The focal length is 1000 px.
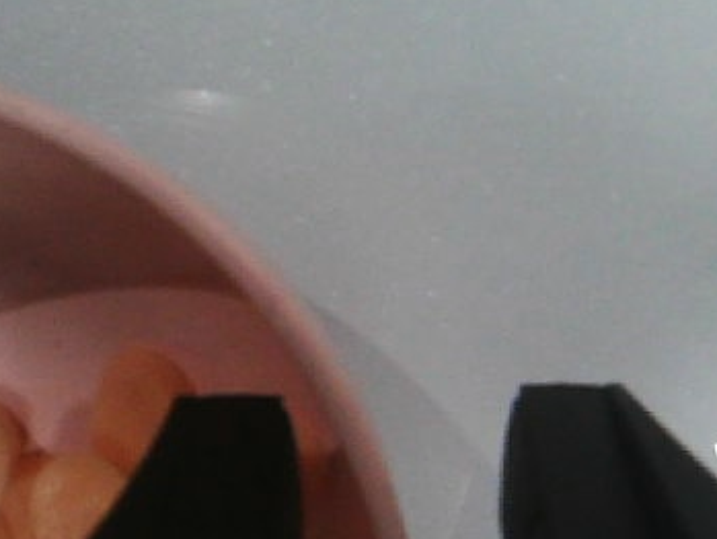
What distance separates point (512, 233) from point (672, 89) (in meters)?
0.032

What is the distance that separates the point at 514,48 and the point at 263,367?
60mm

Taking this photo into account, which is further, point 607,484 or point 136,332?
point 136,332

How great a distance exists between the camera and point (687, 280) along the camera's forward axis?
0.152 meters

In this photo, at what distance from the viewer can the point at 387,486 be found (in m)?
0.110

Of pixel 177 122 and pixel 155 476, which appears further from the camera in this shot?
pixel 177 122

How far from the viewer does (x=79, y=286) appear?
0.508 ft

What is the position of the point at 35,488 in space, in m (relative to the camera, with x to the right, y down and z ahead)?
(-0.049, 0.033, 0.158)

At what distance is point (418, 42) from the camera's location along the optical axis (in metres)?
0.150

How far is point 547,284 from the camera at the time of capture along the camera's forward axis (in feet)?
0.508

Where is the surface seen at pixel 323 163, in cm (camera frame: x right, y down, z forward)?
(-0.5, -1.7, 15.6)

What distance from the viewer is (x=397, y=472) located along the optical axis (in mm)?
164

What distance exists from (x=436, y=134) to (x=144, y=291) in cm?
5.0

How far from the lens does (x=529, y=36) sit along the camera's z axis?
0.148 metres

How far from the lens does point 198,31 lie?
15.6 centimetres

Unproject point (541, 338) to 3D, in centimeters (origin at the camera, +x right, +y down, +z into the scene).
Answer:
(2.8, 1.1, 15.7)

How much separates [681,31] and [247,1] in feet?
0.216

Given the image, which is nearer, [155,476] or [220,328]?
[155,476]

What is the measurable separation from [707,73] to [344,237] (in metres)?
0.060

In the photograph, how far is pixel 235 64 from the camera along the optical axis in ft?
0.511
